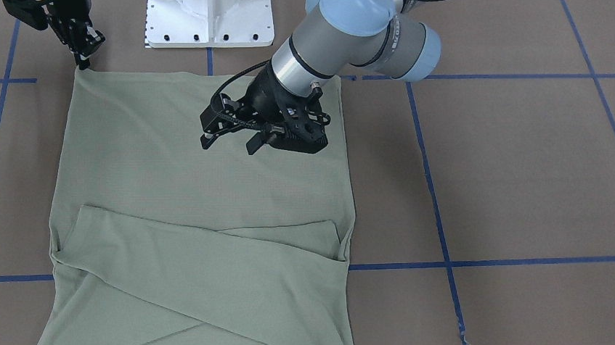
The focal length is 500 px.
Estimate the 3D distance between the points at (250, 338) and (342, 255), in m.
0.206
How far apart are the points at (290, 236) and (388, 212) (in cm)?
18.6
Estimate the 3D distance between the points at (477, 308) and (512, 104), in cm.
44.7
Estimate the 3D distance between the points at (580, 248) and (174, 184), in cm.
72.5
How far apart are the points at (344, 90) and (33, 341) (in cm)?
72.3
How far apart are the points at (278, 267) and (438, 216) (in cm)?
30.8
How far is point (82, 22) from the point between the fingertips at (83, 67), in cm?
12.4
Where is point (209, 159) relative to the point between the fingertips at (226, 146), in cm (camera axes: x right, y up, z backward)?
-3.6, -0.8, -12.7
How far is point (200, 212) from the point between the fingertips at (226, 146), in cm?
14.4
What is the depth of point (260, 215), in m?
0.877
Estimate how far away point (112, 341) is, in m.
0.776
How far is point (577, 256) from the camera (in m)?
0.880
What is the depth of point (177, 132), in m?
0.943
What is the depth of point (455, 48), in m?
1.065
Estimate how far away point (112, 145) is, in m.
0.923
